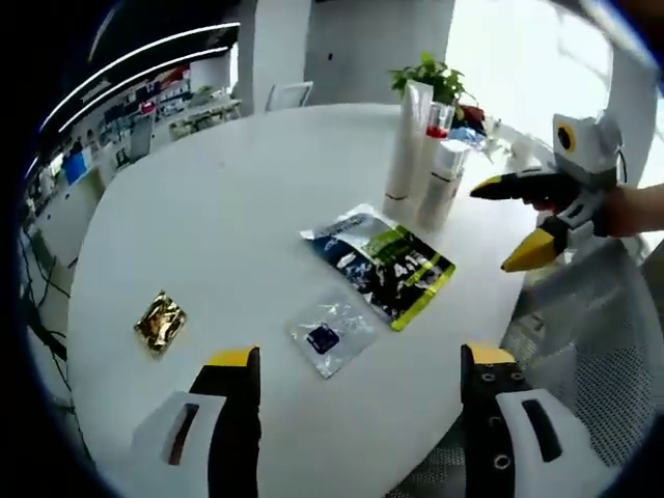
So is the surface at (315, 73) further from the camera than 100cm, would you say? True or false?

true

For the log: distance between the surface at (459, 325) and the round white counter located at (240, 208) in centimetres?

32.9

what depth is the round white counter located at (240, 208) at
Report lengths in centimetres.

29.6

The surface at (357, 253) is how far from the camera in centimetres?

24.8

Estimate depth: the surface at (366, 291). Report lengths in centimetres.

21.7

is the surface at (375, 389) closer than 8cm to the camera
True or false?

false

